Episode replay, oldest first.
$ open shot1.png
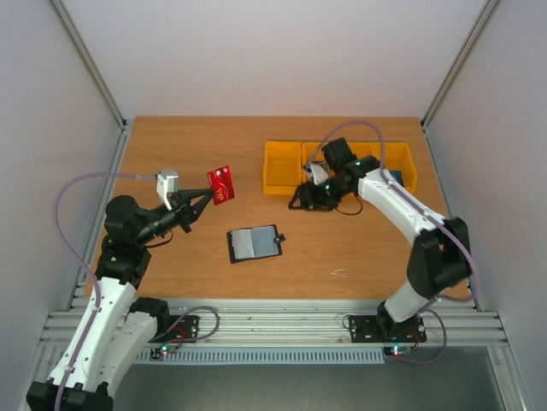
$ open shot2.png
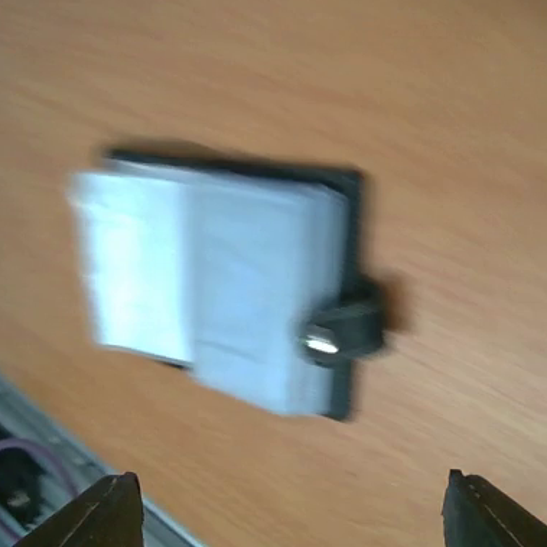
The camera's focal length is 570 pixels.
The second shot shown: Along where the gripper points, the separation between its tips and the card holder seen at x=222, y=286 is 0.16 meters.
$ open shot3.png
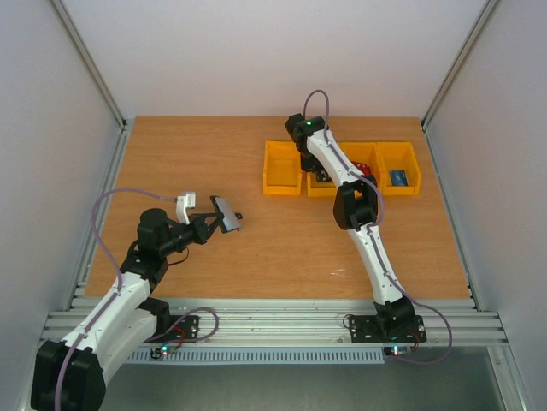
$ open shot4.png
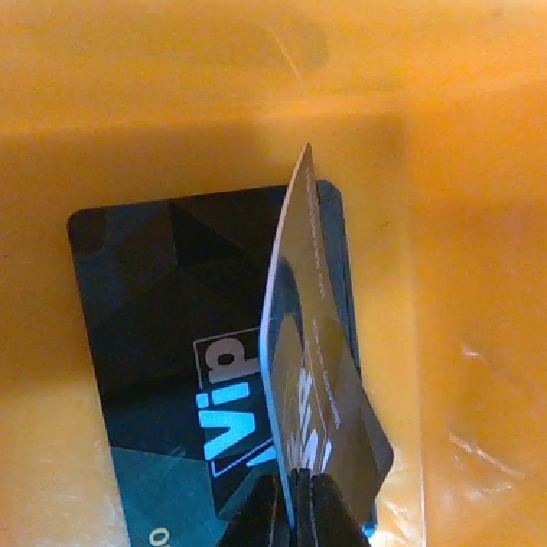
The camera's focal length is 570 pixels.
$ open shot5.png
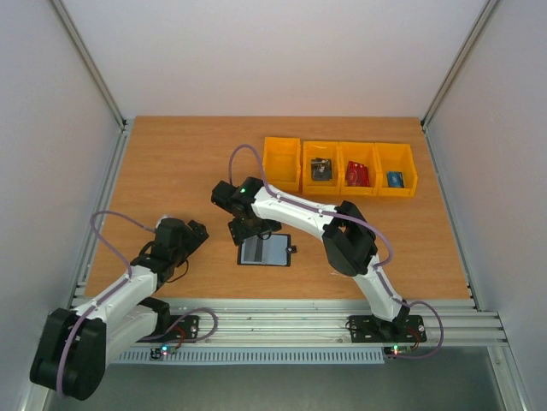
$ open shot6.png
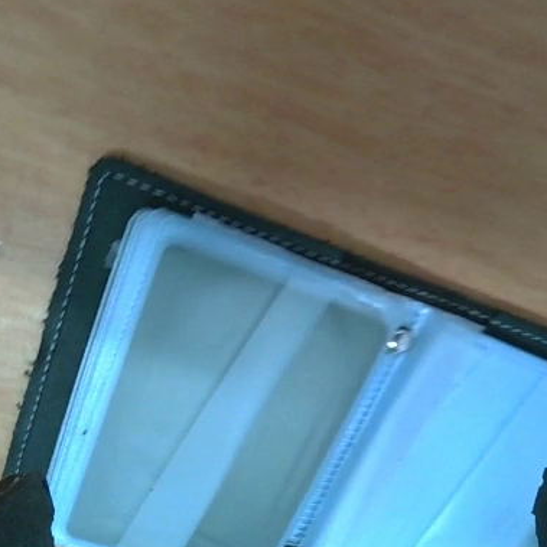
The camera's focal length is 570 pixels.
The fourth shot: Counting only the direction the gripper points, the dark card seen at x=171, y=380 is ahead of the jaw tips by 0.03 meters.
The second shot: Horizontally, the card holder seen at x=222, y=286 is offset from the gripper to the left.
